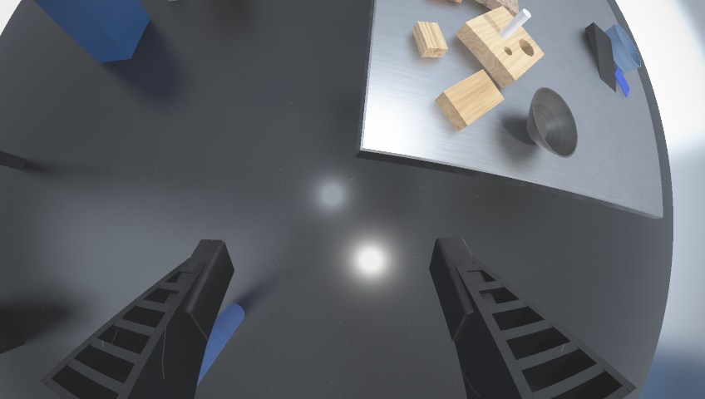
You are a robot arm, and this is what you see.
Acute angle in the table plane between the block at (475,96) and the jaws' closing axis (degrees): 34
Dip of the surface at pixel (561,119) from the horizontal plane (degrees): 56
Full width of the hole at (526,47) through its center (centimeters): 2.7
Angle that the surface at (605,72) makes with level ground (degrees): 12
